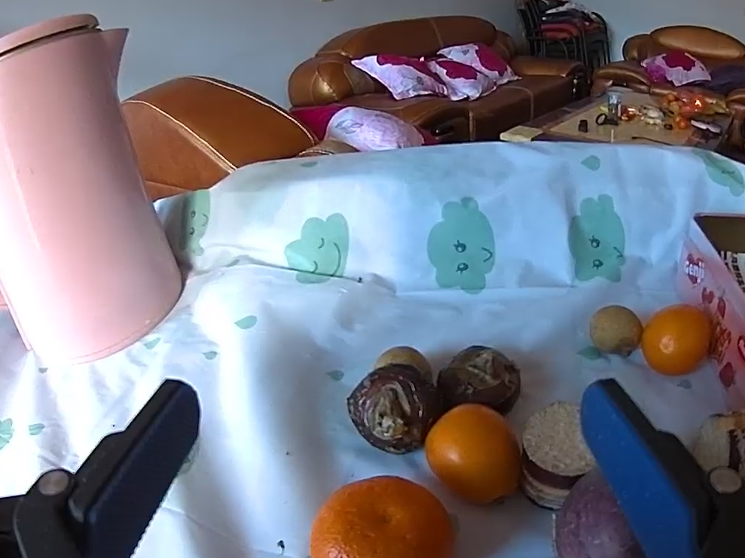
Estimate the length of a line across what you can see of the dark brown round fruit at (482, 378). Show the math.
Actual size ≈ 3.7 cm
Opposite edges: (439, 374), (520, 382)
Apparent size = √((520 − 439)² + (382 − 374)²) = 81 px
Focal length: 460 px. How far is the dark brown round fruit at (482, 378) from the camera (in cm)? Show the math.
Depth = focal length × actual size ÷ apparent size = 460 × 3.7 ÷ 81 = 21.0 cm
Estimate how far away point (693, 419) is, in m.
0.171
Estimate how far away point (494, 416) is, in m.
0.165
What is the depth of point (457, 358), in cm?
20.7
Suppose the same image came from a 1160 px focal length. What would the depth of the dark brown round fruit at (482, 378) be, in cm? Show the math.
Depth = focal length × actual size ÷ apparent size = 1160 × 3.7 ÷ 81 = 53.0 cm
